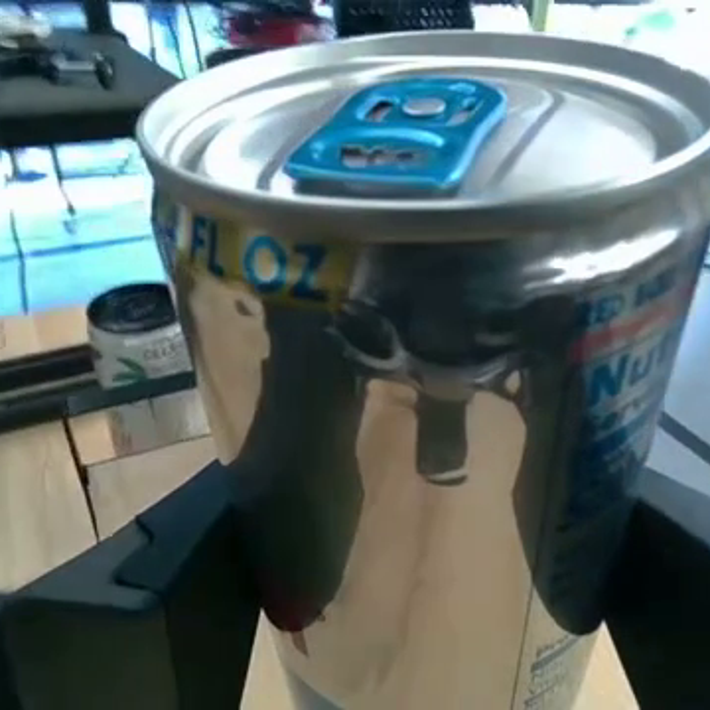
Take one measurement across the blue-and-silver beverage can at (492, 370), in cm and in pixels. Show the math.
Actual size ≈ 5.0 cm
Endpoints: (196, 370), (671, 370)
Apparent size = 671 − 196 = 475 px
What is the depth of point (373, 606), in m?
0.07
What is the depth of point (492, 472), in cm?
6.1
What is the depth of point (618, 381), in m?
0.06
